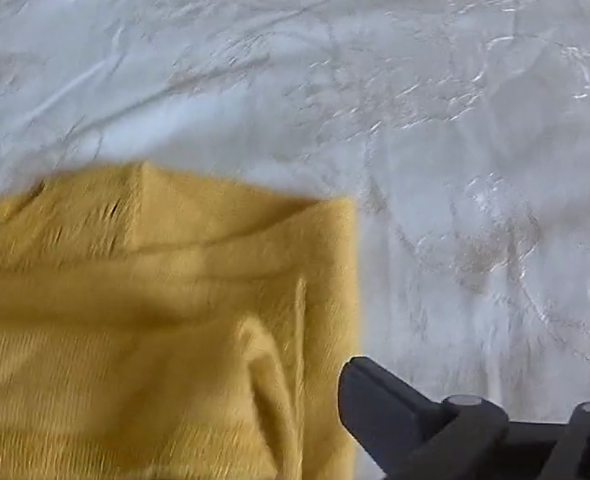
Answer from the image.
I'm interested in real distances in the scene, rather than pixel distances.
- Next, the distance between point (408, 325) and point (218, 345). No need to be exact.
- roughly 0.07 meters
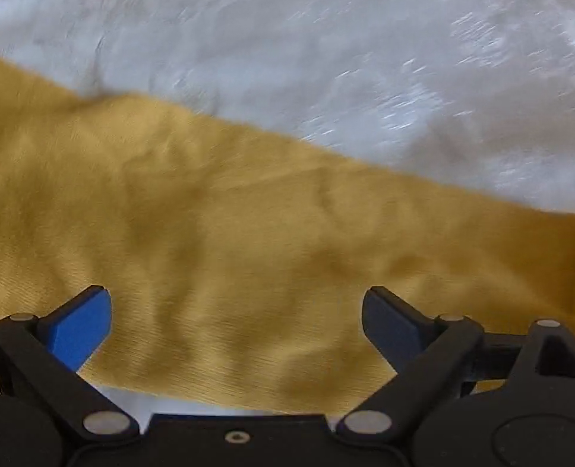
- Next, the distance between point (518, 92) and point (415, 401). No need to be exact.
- roughly 0.26 meters
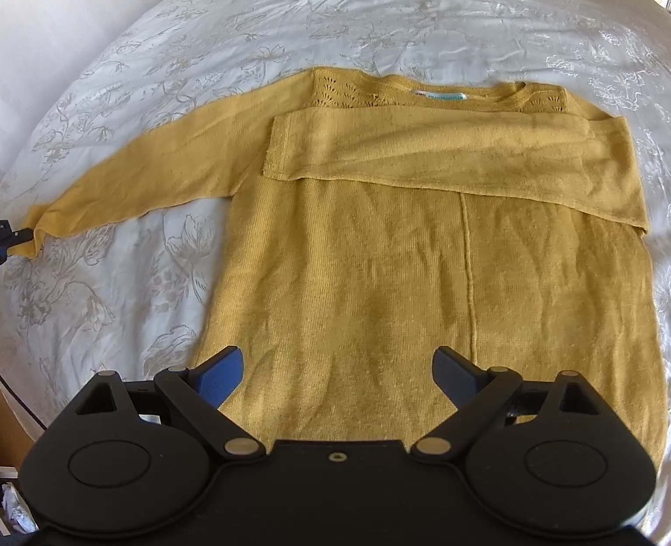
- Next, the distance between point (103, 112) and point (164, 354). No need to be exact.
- roughly 0.44 meters
